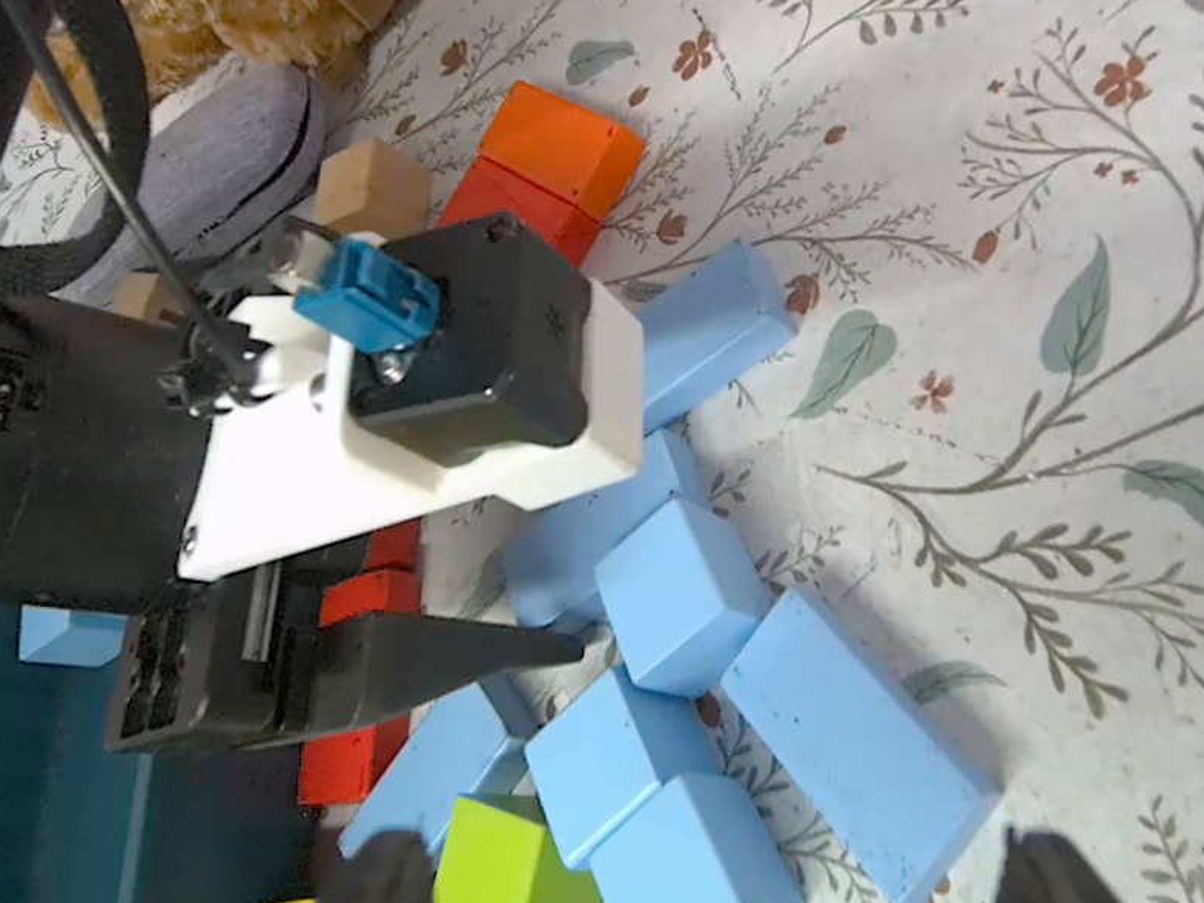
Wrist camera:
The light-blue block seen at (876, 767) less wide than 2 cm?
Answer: No.
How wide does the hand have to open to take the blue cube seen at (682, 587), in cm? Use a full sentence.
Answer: The span of the blue cube seen at (682, 587) from edge to edge is 3.7 cm.
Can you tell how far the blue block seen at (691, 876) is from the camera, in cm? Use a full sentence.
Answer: The blue block seen at (691, 876) appears at a camera distance of 21.7 cm.
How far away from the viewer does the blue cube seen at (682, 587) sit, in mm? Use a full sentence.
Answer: The camera is separated from the blue cube seen at (682, 587) by 244 mm.
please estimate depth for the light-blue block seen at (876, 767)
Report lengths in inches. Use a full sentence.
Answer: The distance from the camera to the light-blue block seen at (876, 767) is 8.6 in.
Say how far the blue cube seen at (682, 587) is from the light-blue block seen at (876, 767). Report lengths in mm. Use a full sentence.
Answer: The 3D distance between the blue cube seen at (682, 587) and the light-blue block seen at (876, 767) comes to 57 mm.
